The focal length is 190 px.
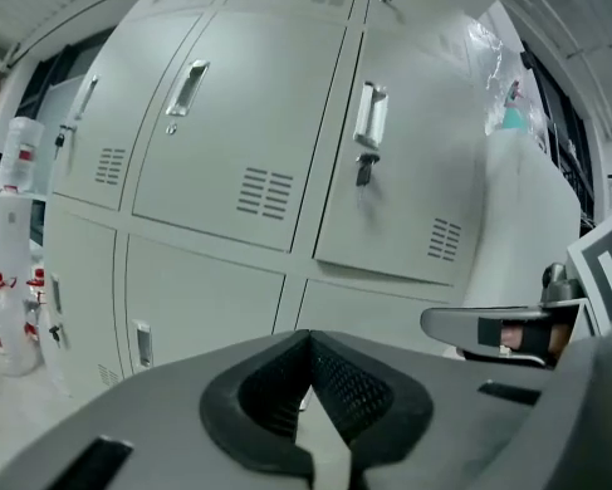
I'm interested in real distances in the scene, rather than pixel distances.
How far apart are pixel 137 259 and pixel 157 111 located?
239 millimetres

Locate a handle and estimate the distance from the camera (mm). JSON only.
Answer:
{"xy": [368, 131], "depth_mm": 234}

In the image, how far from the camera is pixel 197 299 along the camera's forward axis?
0.25m

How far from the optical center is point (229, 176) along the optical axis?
9.46 inches

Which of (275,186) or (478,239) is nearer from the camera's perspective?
(275,186)

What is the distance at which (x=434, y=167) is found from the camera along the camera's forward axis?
25.3 cm

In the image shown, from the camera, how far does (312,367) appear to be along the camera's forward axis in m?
0.10

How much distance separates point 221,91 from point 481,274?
1.782 ft

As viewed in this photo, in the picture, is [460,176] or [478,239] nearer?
[460,176]

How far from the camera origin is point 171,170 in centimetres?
23.3

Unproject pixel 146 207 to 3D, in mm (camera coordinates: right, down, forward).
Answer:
(-241, -54, 235)

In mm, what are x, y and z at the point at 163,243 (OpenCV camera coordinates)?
(-209, -1, 243)

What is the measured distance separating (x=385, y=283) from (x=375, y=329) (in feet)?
0.26

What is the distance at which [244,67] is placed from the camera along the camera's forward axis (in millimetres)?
221

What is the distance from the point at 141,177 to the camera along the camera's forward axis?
229mm

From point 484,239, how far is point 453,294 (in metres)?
0.13

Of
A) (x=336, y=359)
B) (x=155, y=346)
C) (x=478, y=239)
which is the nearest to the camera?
(x=336, y=359)

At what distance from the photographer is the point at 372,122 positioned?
9.19 inches
